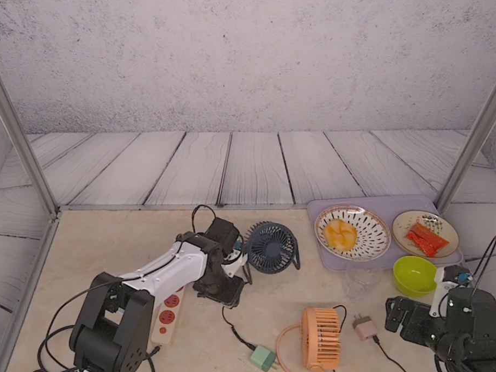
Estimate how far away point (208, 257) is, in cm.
72.2
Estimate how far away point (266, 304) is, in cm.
102.3
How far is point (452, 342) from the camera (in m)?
0.610
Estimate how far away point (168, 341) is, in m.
0.934
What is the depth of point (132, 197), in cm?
125.4
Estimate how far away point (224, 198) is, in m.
1.252
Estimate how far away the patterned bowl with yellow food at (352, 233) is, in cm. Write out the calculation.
Edges: (314, 233), (390, 233)
Real size ≈ 21.0 cm
Size in pixels = 390 - 314 = 76 px
Focal length ≈ 410 px
Depth = focal length · real size / size in pixels = 410 · 21.0 / 76 = 113.3 cm
